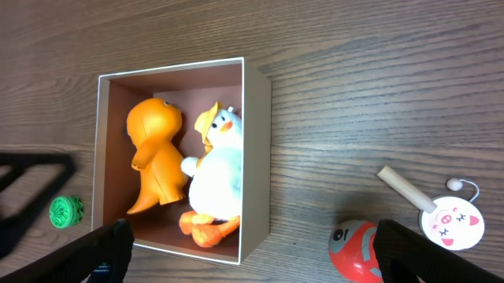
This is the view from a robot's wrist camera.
How much further along its pointing direction must the tool tip go to reach the level of the pig-face rattle near [452, 226]? Round it.
11 cm
how far left-right is the red toy near [352, 236] relative to the hand
Round it.
9 cm right
How far does the hand have to reach forward to get level with the red toy near [352, 236]? Round it.
10 cm
Estimate how far the wooden stick near [399, 184] sits to the left or right of the gripper tips. Round it.
15 cm right
Estimate how much forward motion is left before the fingertips draw even with the box near [191, 85]. Round it.
26 cm
How much left-right adjustment before the fingers are lined up with the box near [191, 85]? Round it.
8 cm left
